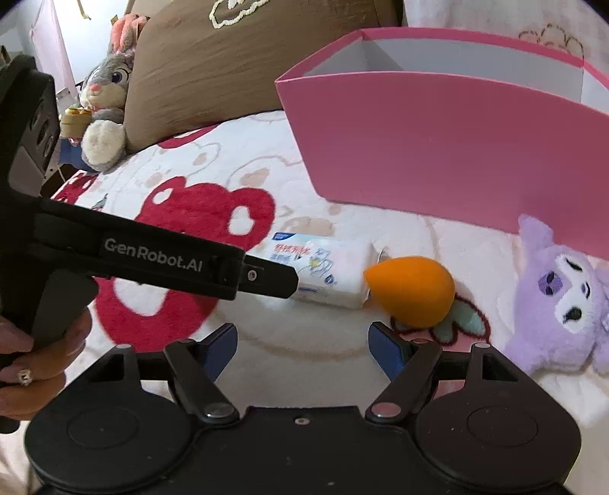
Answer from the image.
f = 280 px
Operator: Which is nearer to the camera, would you say: point (394, 155) or point (425, 217)?
A: point (425, 217)
B: point (394, 155)
Robot: B
Operator: Taking depth into account, what's the distance between point (216, 253) and point (451, 58)?
A: 706mm
B: 330mm
Robot: B
Operator: Could you estimate how far point (216, 253) is from the camera?
A: 104mm
B: 347mm
C: 156mm
D: 232mm
Robot: A
Operator: Does point (436, 119) sit beyond the 290mm mark from the camera?
A: Yes
B: No
Robot: B
